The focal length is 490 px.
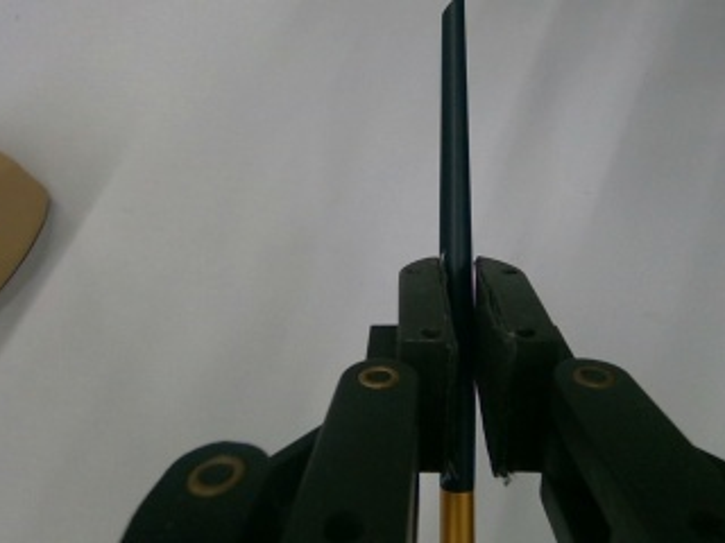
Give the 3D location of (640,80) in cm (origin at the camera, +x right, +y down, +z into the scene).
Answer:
(11.6, -8.0, 19.4)

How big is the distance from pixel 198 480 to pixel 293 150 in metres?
0.169

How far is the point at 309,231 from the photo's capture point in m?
0.200

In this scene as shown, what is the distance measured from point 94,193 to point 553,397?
0.212 metres

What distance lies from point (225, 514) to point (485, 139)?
178mm

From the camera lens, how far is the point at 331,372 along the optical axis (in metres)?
0.186

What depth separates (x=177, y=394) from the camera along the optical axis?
19.3 centimetres

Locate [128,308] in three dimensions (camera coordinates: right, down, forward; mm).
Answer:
(-92, 15, 204)

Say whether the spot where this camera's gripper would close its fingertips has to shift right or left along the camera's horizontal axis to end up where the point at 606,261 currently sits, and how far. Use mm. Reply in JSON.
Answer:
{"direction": "right", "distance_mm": 73}

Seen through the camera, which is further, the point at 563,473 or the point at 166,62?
the point at 166,62

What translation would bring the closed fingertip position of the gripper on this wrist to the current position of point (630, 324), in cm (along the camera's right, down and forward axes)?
(7.9, 1.2, 6.2)

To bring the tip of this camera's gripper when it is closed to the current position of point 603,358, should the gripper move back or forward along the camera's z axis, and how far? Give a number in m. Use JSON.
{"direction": "forward", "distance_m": 0.060}

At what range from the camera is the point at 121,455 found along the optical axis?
0.191 metres

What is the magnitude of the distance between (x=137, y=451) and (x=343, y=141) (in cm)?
14.4

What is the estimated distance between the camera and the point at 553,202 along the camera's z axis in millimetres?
188

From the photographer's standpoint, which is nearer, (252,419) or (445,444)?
(445,444)

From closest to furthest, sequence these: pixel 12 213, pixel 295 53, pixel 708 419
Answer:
pixel 708 419
pixel 12 213
pixel 295 53

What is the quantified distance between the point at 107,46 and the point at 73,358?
0.464 ft

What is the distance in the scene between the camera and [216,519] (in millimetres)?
53

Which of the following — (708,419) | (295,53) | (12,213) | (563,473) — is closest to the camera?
(563,473)

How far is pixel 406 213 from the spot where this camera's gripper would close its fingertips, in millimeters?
89

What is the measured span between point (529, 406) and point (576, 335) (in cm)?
11.3

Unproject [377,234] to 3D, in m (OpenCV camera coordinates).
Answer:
(0.006, -0.015, 0.196)

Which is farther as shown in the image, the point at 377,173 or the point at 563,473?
the point at 377,173

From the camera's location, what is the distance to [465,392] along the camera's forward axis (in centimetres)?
8.9

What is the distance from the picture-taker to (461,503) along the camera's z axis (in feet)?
0.282

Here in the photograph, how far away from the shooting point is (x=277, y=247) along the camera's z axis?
201 millimetres
